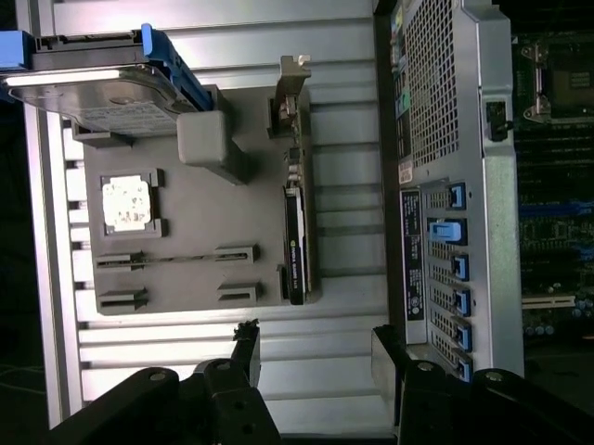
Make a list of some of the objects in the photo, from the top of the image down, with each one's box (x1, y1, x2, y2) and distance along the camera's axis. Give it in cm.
hard disk drive: [2, 65, 196, 137], 24.1 cm
cpu processor chip: [102, 175, 152, 232], 33.4 cm

